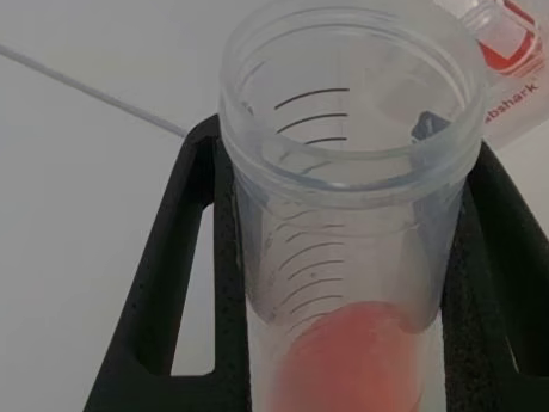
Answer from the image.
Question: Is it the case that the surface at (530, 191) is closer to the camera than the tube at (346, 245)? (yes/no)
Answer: no

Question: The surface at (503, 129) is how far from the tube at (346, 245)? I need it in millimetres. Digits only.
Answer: 303

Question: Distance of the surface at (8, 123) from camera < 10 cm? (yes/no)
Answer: no

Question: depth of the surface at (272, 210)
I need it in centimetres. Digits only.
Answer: 10

